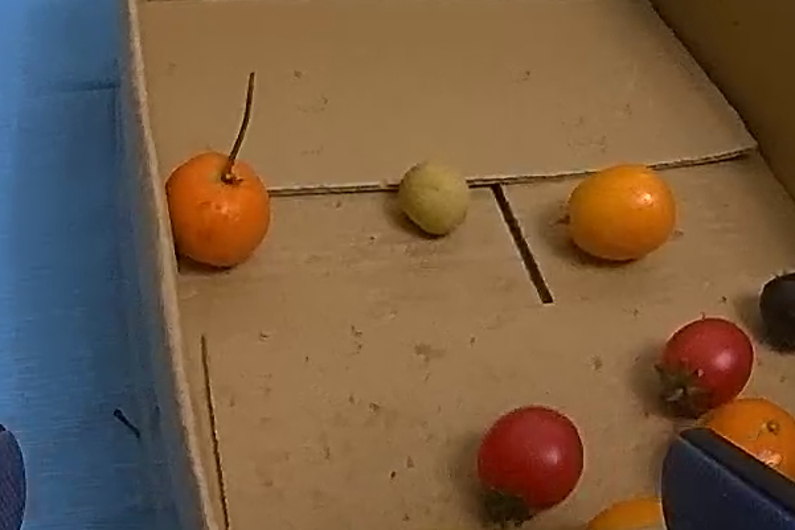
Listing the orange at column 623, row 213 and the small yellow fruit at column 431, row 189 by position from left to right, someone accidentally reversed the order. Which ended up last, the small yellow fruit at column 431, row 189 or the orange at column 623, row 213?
The small yellow fruit
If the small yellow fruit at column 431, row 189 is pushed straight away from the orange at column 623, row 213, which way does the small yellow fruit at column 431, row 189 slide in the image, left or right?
Left
